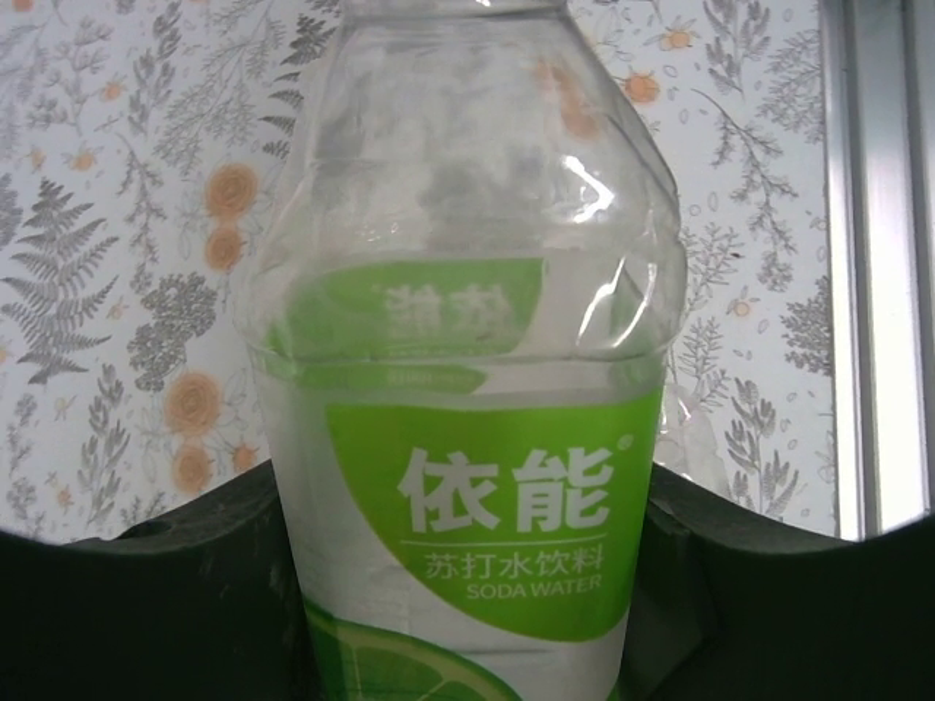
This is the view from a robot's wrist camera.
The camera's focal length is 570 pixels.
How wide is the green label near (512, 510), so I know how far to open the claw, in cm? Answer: 3.7 cm
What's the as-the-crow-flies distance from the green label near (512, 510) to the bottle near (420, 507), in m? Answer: 0.011 m
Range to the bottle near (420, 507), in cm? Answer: 7.1 cm
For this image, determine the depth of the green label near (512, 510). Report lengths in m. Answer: 0.070 m
